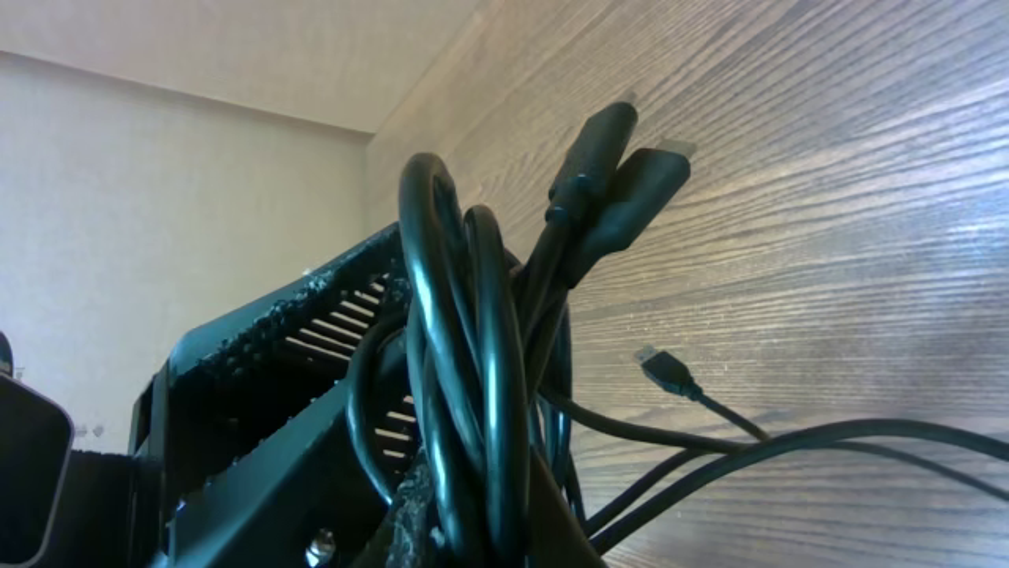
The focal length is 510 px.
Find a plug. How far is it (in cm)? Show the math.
Location: (664, 368)
Edges: (639, 351), (699, 396)
Apparent span = √((699 − 639)² + (396 − 351)²) = 75 px
True span ≈ 6.3 cm
Distance from the camera = focal length × true span / apparent span = 510 × 6.3 / 75 = 42.8 cm
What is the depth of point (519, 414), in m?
0.07
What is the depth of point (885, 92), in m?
0.29
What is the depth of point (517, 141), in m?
0.60
